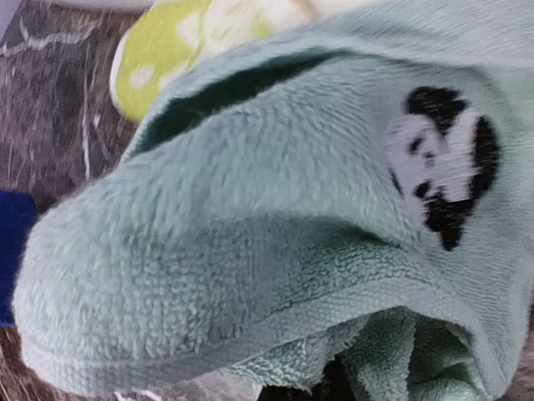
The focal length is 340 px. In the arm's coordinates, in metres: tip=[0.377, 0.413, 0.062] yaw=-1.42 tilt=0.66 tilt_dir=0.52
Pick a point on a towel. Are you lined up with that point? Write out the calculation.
Towel: at (349, 183)
Where the gripper would land if lowered vertically: (335, 317)
Offset right in the picture ≈ 0.015 m
Offset up in the picture ≈ 0.050 m
Picture right, in the arm's axes = (cos(yaw), sin(yaw)) = (cos(-1.42), sin(-1.42)) = (0.150, -0.989)
Picture up, in the arm's axes = (-sin(yaw), cos(yaw)) = (0.989, 0.150)
Move = offset right · picture right + offset up · picture up = 0.015 · (0.150, -0.989) + 0.050 · (0.989, 0.150) = (0.052, -0.007) m
New position = tip + move = (0.377, 0.413) + (0.052, -0.007) = (0.429, 0.406) m
Distance to move = √(0.052² + (-0.007)²) = 0.052 m
Lined up (within 0.02 m)? 0.052 ≥ 0.02, so no
